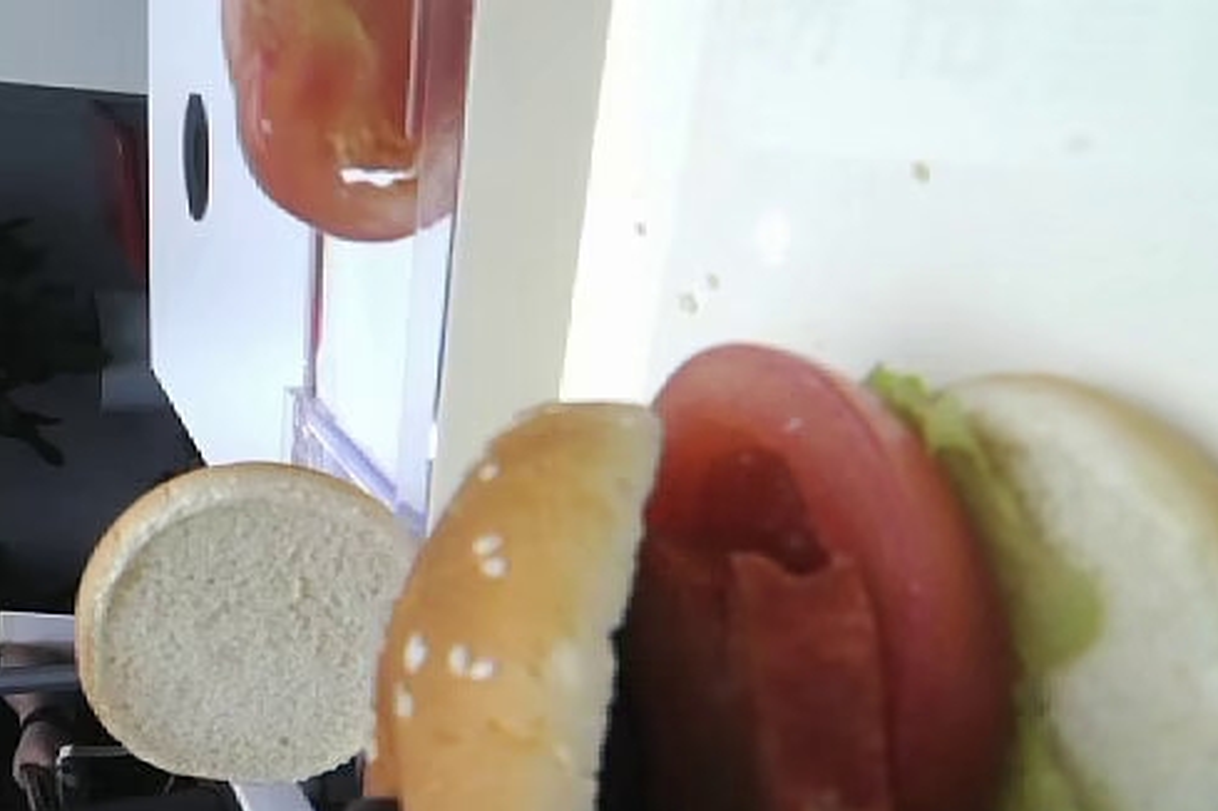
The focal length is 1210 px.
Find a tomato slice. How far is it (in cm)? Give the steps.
Position in the image: (349, 85)
Endpoints: (237, 120), (458, 120)
Size in the image = 458 - 237 = 221 px
True size ≈ 4.6 cm
Distance from the camera = focal length * true size / size in the image = 1210 * 4.6 / 221 = 25.2 cm
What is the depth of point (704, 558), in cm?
12.6
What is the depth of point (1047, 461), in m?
0.124
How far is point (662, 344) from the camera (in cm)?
21.6
